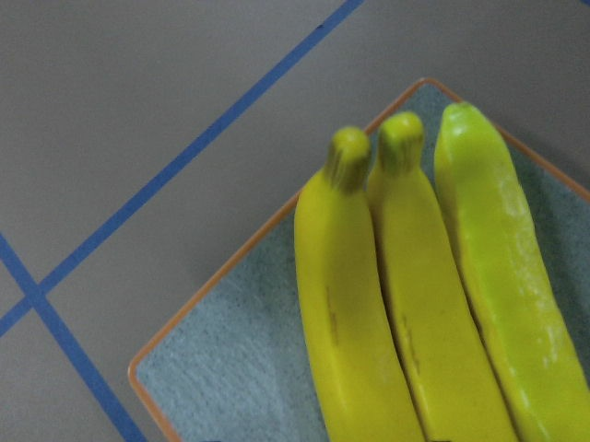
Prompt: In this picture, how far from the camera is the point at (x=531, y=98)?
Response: About 28.5cm

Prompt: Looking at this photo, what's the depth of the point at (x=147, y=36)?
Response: About 33.9cm

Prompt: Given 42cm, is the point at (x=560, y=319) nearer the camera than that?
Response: Yes

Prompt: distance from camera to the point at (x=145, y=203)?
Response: About 29.5cm

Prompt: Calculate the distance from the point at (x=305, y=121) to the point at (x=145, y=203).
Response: About 12.6cm

